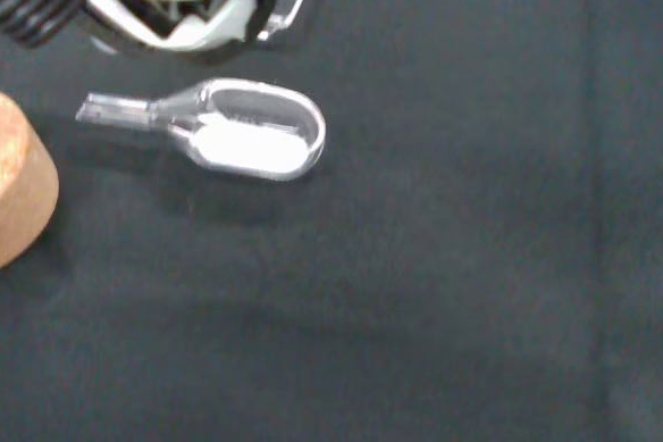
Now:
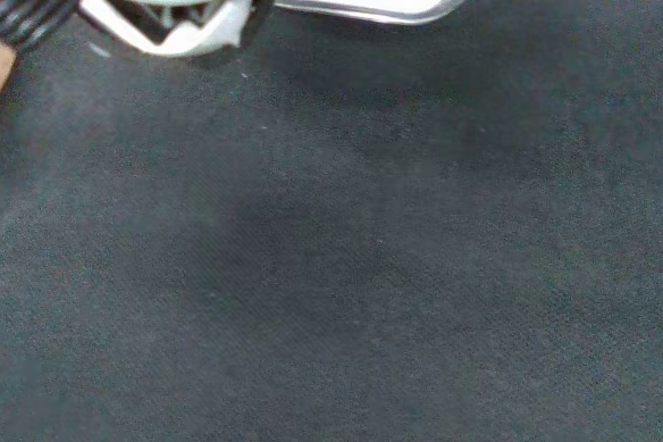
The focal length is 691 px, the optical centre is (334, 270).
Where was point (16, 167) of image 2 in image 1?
[60, 266]
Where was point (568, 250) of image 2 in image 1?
[359, 305]
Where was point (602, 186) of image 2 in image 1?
[380, 270]
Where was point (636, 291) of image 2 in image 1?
[390, 326]
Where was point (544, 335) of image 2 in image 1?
[342, 350]
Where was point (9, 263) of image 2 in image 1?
[59, 320]
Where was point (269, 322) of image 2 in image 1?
[200, 347]
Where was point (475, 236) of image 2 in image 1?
[311, 299]
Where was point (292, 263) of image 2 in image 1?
[213, 315]
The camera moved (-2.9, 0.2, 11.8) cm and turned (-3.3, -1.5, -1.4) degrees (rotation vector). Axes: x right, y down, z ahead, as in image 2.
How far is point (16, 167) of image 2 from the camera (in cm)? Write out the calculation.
In image 1: (60, 266)
Lens distortion: small
Corrected for the turn = (60, 266) rotated by (3.3, 1.5, 1.4) degrees = (81, 220)
Parallax in x = 81 - 16 = 65 px
Pixels from centre = 81 - 334 = -253 px
Depth = (focal length * move right - pixels from centre * move ahead) / parallax = (691 * (-2.9) - (-253) * 11.8) / 65 = (-2003.9 - (-2985.4)) / 65 = 981.5 / 65 = 15.1 cm
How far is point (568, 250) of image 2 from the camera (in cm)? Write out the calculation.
In image 1: (359, 305)
Lens distortion: small
Corrected for the turn = (359, 305) rotated by (3.3, 1.5, 1.4) degrees = (377, 266)
Parallax in x = 377 - 568 = -191 px
Pixels from centre = 377 - 334 = 43 px
Depth = (focal length * move right - pixels from centre * move ahead) / parallax = (691 * (-2.9) - 43 * 11.8) / (-191) = (-2003.9 - 507.4) / (-191) = -2511.3 / (-191) = 13.1 cm
